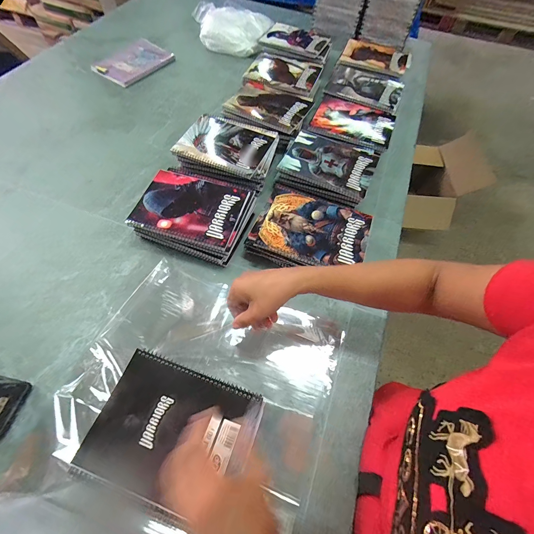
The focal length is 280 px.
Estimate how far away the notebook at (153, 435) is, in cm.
35.9
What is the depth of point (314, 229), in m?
0.522
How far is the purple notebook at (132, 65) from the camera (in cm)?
86.0
